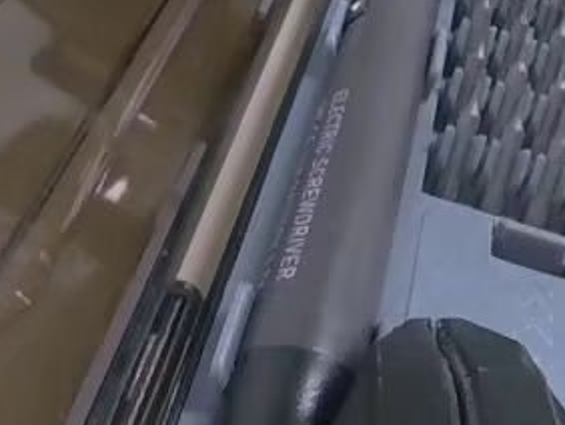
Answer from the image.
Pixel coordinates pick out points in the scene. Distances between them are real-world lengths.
Question: Between the spot at pixel (53,409) and the spot at pixel (213,173), how far is it?
Answer: around 1.7 in

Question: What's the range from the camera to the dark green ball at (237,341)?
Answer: no dark green ball in view

Question: Could you work out the distance between the spot at pixel (307,313) and the spot at pixel (495,223)?
Answer: around 1.5 in

Question: From the dark pen-shaped driver at (331,183), how far is the spot at pixel (357,139)?
Answer: around 0.4 in

